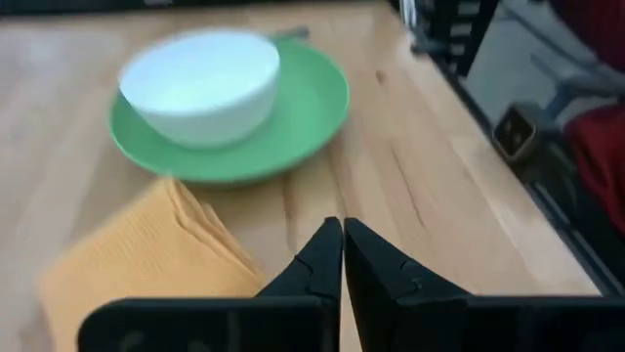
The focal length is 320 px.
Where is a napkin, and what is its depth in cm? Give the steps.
Location: (163, 252)
Endpoints: (39, 289), (226, 231)
Apparent size = √((226 − 39)² + (289 − 231)²) = 196 px
True size ≈ 12.7 cm
Depth = focal length × true size ÷ apparent size = 320 × 12.7 ÷ 196 = 20.7 cm
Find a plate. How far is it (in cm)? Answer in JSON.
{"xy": [303, 125], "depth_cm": 34.7}
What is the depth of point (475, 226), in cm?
27.8
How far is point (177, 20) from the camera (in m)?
0.545
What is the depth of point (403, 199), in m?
0.296
